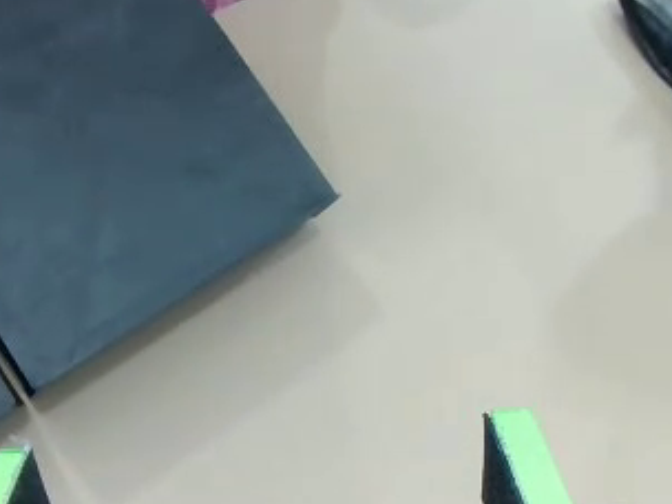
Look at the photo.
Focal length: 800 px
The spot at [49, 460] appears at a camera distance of forty-five centimetres.
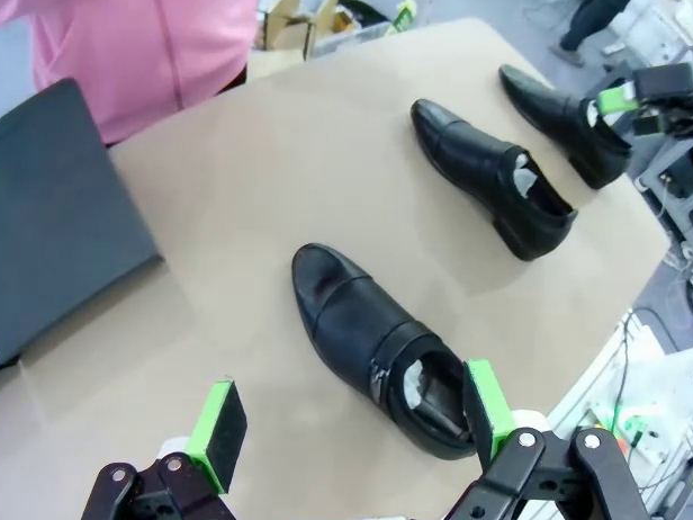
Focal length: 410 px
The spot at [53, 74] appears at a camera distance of forty-five centimetres.
